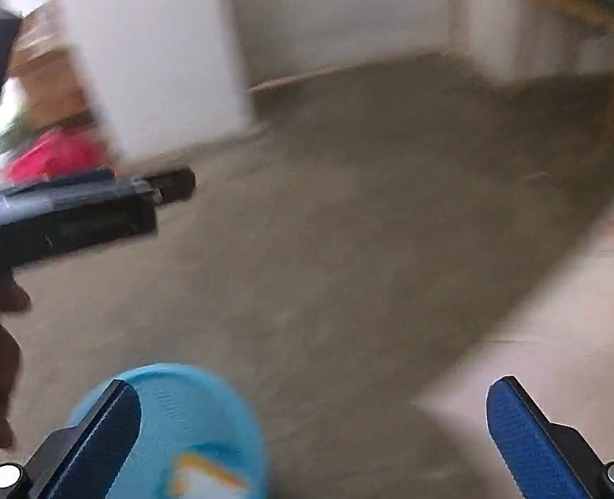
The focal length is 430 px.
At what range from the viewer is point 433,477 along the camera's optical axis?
1.827 feet

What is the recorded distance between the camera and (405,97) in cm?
125.7

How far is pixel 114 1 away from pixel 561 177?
120.2cm

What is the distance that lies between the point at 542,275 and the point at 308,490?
0.598 meters

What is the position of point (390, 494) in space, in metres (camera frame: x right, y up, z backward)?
(0.121, -0.357, -0.549)

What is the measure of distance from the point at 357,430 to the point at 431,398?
0.430ft

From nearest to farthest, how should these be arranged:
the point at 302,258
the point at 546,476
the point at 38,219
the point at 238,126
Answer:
1. the point at 546,476
2. the point at 38,219
3. the point at 302,258
4. the point at 238,126

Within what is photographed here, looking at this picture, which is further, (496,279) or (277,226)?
(277,226)

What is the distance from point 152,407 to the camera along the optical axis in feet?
1.640

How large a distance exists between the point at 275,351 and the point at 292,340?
3.6 centimetres

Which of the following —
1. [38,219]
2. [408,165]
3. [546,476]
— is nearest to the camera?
[546,476]

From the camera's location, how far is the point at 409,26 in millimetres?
1378

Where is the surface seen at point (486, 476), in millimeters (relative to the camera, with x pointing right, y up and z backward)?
(270, -339, -543)

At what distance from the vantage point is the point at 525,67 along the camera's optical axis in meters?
1.236

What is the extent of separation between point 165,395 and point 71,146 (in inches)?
36.98

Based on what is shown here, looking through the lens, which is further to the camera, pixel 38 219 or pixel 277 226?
pixel 277 226

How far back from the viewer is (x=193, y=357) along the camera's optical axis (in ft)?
2.440

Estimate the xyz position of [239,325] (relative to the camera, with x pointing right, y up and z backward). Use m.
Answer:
(-0.125, -0.139, -0.778)

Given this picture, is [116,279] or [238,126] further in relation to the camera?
[238,126]

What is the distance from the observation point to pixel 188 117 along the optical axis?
3.765ft

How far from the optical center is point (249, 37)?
4.176 feet

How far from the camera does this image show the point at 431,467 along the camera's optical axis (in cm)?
56.9

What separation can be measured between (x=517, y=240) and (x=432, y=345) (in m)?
0.325
